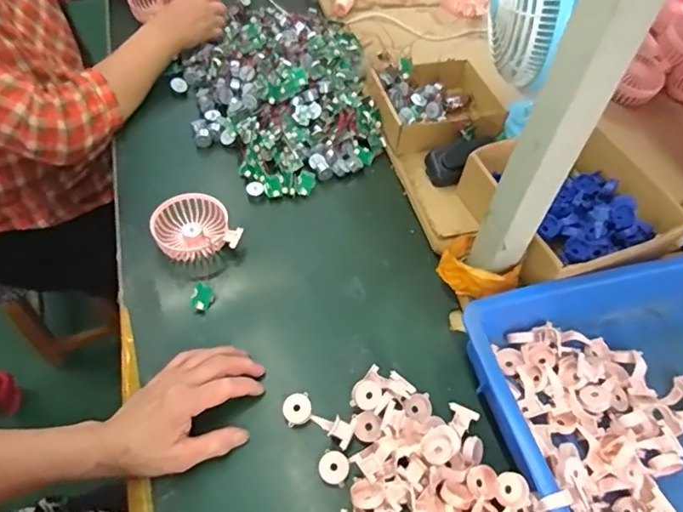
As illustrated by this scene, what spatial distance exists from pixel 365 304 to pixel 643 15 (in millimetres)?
389

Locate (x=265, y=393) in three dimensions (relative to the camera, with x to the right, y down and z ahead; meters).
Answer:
(-0.078, 0.142, 0.554)

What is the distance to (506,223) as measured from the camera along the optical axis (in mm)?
545

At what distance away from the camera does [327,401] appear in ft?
1.802

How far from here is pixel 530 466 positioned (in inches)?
19.04

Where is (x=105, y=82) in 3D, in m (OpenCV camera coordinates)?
(-0.324, -0.239, 0.743)

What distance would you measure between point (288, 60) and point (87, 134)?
297mm

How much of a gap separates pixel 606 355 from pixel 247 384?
0.384 meters

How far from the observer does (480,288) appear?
583 millimetres

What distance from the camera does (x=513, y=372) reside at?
0.558m

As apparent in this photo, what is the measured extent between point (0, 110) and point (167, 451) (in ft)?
1.616

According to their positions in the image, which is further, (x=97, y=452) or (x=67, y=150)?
(x=67, y=150)

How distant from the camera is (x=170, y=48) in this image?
0.832m

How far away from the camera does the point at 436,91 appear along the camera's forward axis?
775 millimetres

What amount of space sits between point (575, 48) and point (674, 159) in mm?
474

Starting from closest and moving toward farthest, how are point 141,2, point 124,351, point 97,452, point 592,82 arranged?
1. point 592,82
2. point 97,452
3. point 124,351
4. point 141,2

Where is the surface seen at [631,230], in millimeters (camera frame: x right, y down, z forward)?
(342, -31, 618)

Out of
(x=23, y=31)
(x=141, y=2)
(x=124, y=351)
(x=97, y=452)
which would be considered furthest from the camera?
(x=141, y=2)

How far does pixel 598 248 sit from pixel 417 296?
215mm

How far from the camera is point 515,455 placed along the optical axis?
19.75 inches

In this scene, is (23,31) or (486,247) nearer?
(486,247)

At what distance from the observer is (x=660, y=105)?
0.804 m
